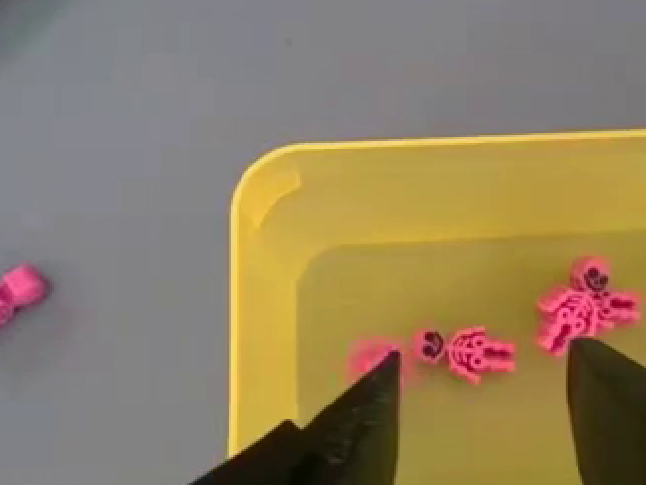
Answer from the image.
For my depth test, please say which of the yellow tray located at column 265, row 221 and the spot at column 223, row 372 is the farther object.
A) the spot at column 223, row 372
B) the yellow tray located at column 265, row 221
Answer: A) the spot at column 223, row 372
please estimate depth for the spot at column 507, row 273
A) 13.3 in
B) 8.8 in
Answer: B) 8.8 in
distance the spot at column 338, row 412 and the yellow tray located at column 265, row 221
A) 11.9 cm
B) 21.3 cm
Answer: A) 11.9 cm
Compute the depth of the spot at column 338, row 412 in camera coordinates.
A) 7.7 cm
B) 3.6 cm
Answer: A) 7.7 cm
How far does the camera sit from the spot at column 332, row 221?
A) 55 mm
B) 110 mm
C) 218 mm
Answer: C) 218 mm
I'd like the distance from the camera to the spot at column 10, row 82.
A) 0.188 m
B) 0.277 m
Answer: B) 0.277 m
